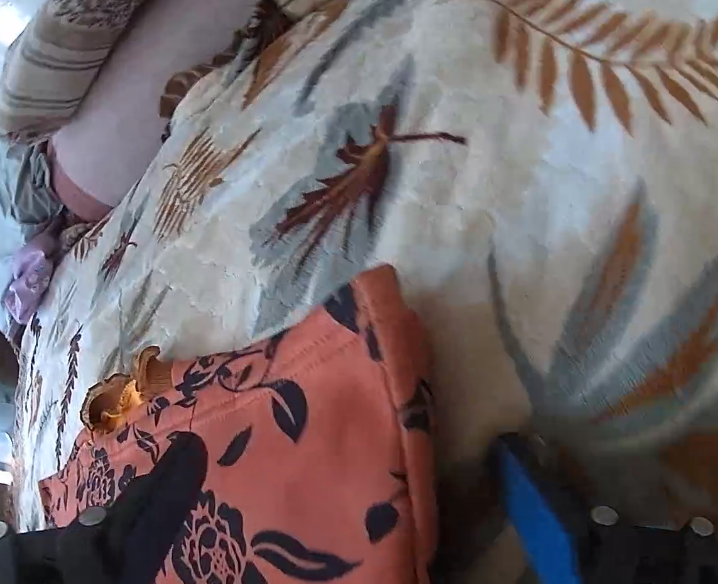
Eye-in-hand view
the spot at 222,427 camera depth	16.0 cm
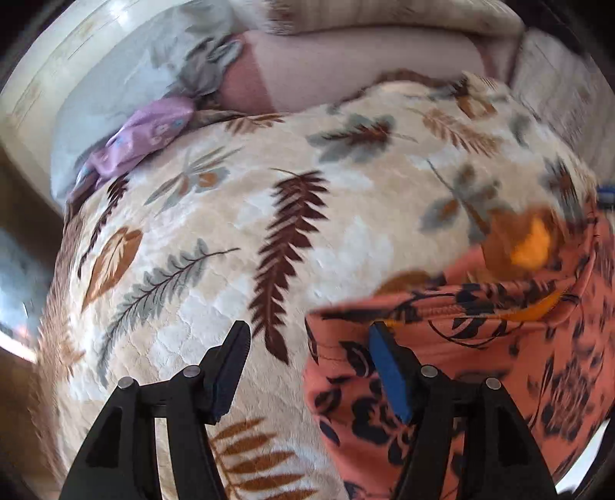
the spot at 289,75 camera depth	35.5 cm
